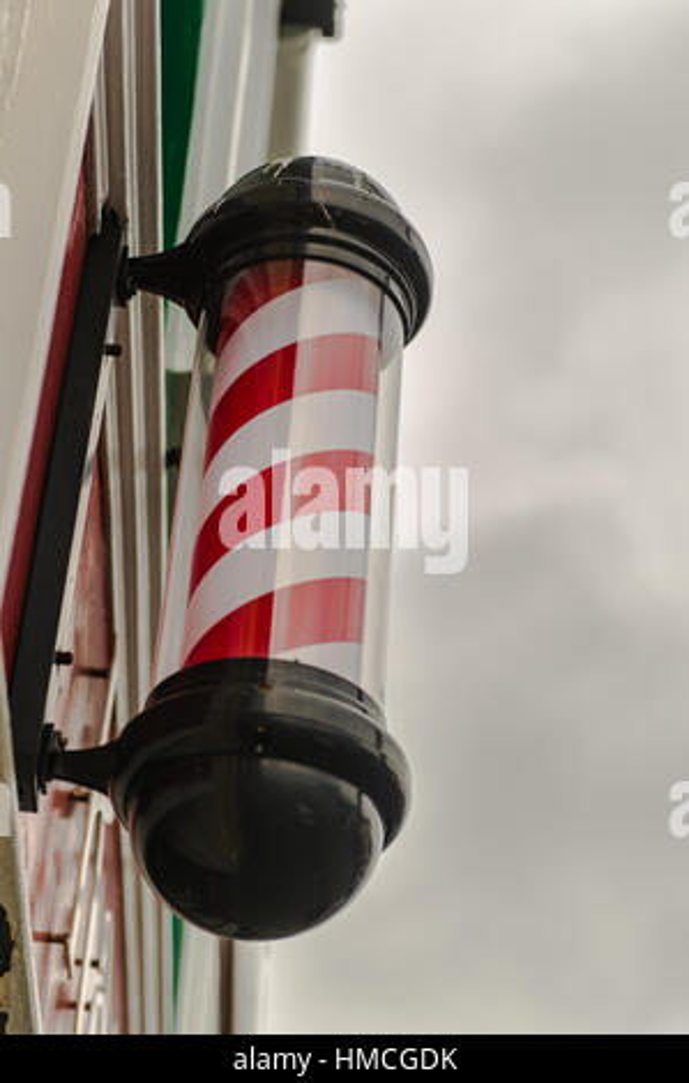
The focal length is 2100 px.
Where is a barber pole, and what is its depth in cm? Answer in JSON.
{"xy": [275, 561], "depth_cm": 170.6}
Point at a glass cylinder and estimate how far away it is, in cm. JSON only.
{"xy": [289, 475], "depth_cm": 174.6}
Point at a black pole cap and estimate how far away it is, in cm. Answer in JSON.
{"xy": [254, 793], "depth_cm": 156.2}
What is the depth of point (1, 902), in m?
1.613
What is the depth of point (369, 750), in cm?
159.8
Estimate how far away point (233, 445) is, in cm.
178.1
